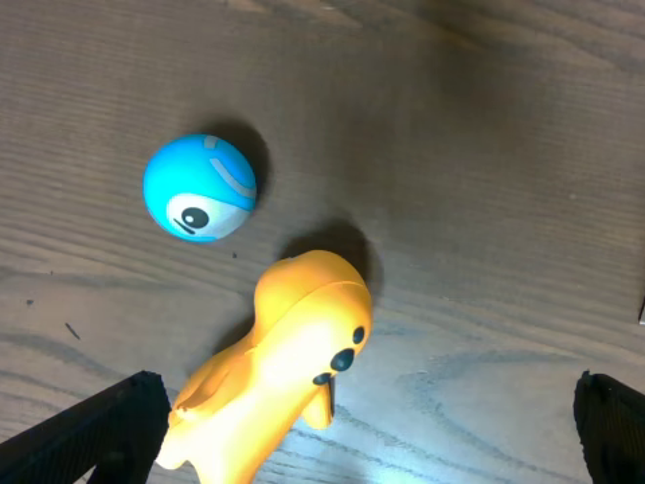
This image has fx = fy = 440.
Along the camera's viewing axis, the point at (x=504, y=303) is 262 millimetres out.
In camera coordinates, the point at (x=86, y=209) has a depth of 294 millimetres.
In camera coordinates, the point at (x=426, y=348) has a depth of 268 millimetres.
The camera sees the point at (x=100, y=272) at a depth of 293 millimetres.
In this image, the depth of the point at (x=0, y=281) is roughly 301 millimetres.
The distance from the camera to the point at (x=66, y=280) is 295 millimetres.
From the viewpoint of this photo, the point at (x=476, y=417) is 264 millimetres away.
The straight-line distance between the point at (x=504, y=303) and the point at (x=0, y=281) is 322 millimetres.
